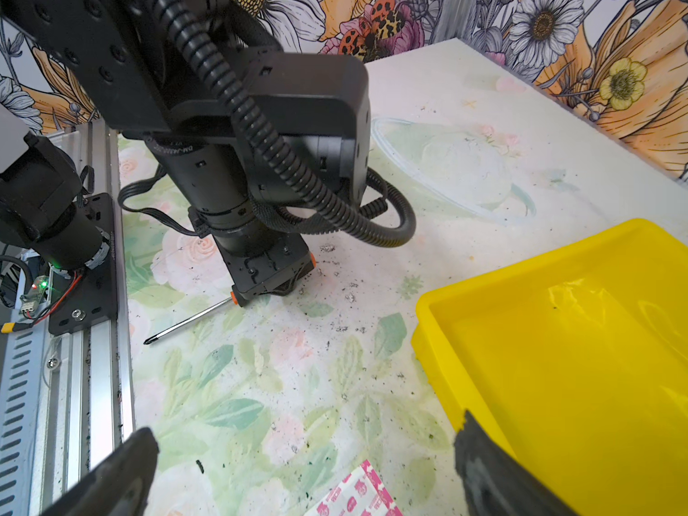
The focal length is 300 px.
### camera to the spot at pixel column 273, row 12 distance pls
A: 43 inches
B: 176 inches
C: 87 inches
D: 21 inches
D

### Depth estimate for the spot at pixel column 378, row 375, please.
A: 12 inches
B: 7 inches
A

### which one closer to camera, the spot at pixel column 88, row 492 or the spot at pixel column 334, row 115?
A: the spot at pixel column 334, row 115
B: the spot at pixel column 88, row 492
B

